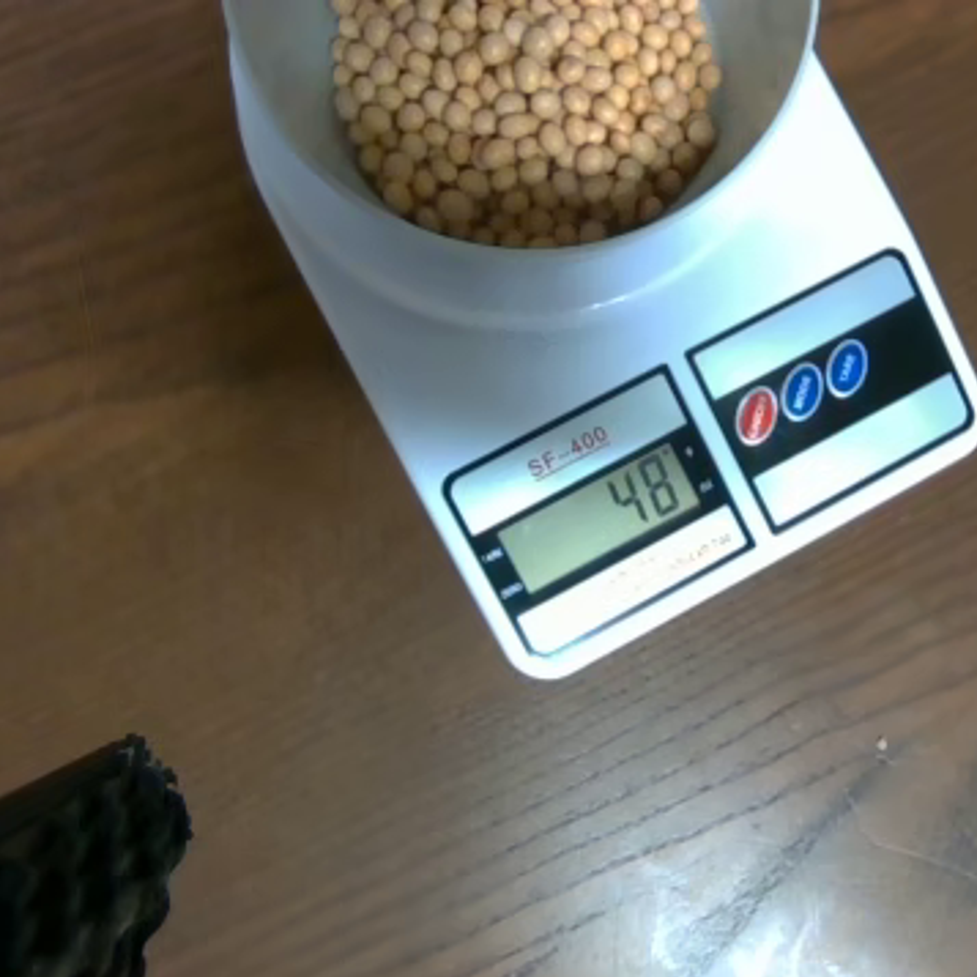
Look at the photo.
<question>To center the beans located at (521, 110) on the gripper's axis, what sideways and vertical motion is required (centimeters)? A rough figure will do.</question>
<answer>The gripper should go 2 cm left and 6 cm up.</answer>
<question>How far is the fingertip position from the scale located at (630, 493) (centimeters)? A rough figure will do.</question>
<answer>Close to 15 cm.</answer>
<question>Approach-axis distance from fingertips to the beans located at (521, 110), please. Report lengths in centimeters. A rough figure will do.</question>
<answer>Roughly 15 cm ahead of the tips.</answer>
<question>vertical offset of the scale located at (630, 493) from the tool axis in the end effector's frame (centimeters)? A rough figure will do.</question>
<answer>In the gripper frame, the vertical correction needed to align with the scale located at (630, 493) is 3 cm down.</answer>
